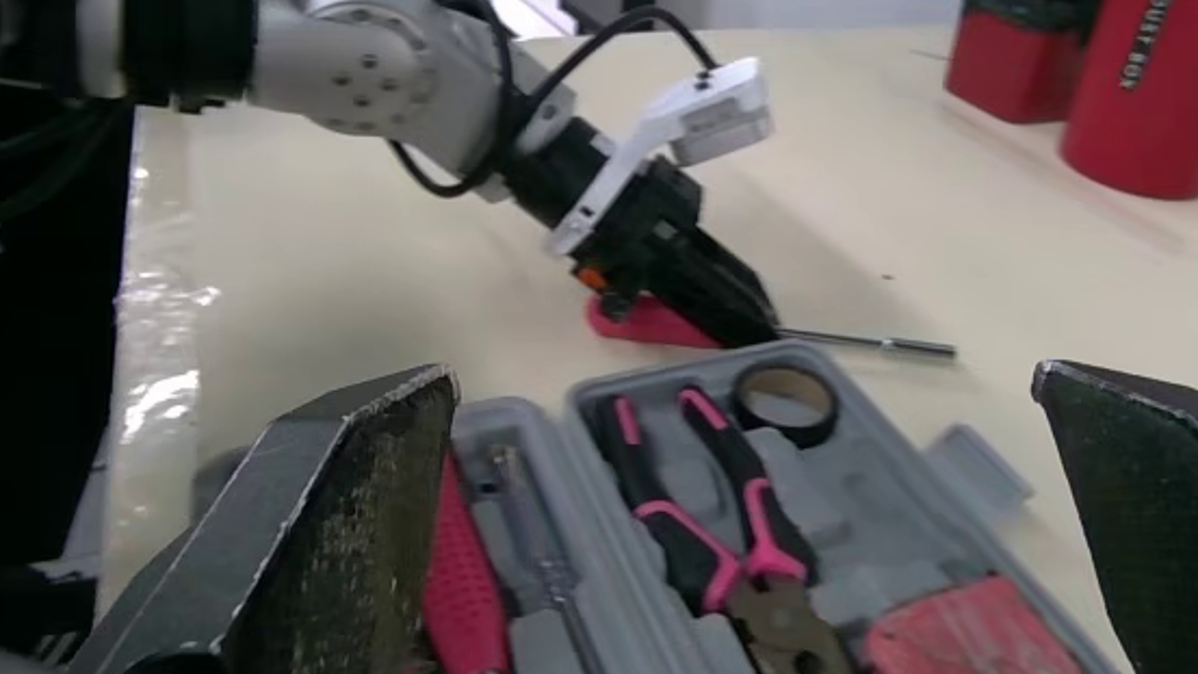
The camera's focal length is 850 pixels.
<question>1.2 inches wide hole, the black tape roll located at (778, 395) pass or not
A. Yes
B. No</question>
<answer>B</answer>
